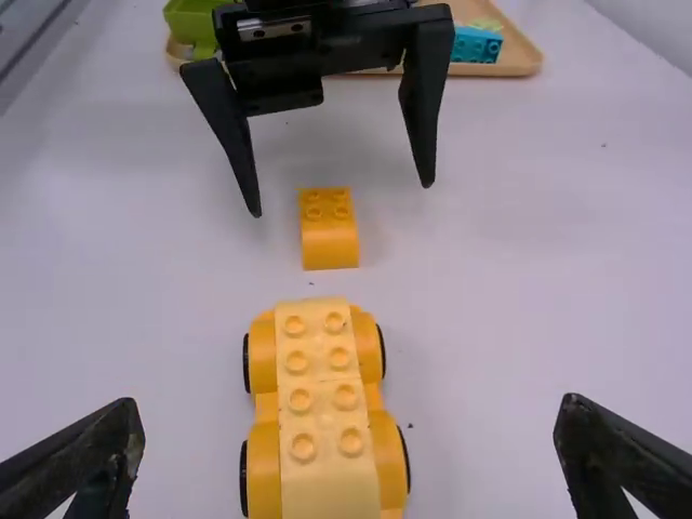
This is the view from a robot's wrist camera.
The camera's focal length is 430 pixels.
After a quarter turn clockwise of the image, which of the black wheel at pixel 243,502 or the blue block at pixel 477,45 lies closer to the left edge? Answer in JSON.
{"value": "the black wheel"}
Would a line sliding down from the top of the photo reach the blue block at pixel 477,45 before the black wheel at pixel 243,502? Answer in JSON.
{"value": "yes"}
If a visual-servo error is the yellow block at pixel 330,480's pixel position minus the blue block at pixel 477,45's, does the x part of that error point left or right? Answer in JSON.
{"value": "left"}
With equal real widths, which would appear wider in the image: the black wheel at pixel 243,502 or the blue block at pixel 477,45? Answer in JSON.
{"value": "the black wheel"}
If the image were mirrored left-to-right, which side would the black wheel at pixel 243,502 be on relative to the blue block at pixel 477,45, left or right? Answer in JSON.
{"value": "right"}
